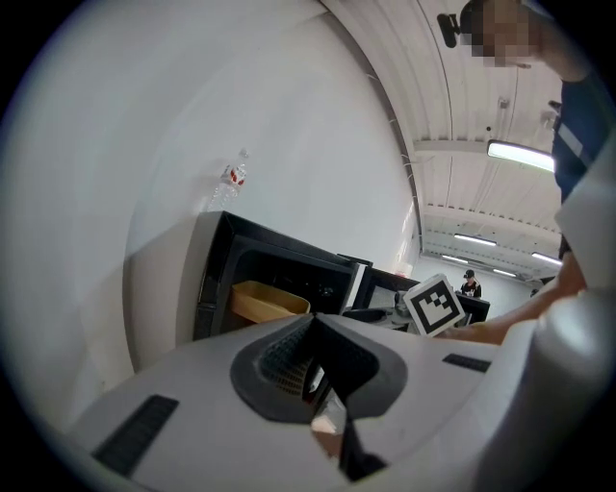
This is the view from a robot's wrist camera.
Input: Give me the range from the camera to the point at (392, 138).
Output: 138 cm
Input: i need the depth for the point at (266, 302)
Output: 35 cm
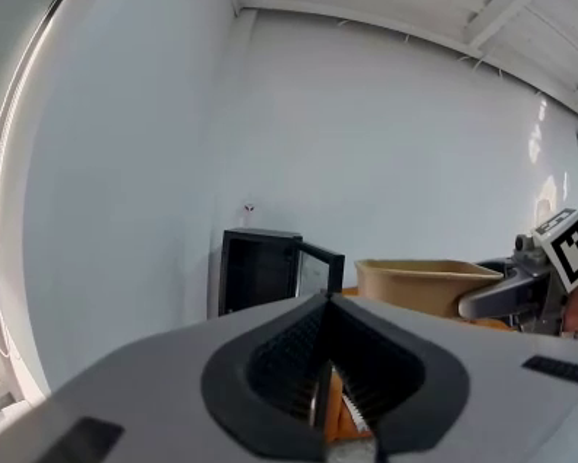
Input: Give me the range from the camera to the point at (187, 152).
Output: 119 cm
Input: i need the depth for the point at (163, 169)
Output: 101 cm
